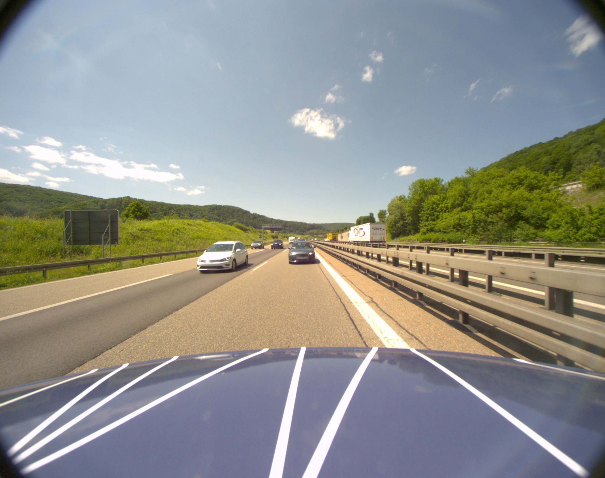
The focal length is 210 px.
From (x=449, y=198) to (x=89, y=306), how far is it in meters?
47.1

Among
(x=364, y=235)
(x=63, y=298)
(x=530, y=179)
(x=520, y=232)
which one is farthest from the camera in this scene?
(x=364, y=235)

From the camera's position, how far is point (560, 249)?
1608cm

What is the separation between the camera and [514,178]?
1067 inches

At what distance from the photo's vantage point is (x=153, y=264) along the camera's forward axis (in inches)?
637

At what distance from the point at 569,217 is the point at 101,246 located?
37633 millimetres

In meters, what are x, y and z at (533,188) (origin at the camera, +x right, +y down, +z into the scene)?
(28.15, -6.42, 25.99)

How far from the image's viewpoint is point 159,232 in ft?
87.8

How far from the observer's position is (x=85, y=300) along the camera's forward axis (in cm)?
661

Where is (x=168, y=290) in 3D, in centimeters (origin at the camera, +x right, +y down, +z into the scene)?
(-480, 174, 754)

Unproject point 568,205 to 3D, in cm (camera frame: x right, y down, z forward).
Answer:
(2759, -375, 2218)

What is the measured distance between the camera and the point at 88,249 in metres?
16.0

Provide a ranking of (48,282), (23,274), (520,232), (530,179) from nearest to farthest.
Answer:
(23,274), (48,282), (520,232), (530,179)

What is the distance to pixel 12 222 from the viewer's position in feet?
46.7

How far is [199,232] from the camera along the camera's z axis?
3719 cm

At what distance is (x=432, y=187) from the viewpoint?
44918 millimetres

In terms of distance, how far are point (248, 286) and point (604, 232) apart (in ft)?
89.5

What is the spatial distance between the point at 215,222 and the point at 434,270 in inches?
2511

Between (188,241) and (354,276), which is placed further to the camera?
(188,241)

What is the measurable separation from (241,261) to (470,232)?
105 feet

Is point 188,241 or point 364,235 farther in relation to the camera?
point 364,235

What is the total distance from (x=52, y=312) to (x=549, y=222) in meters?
33.5
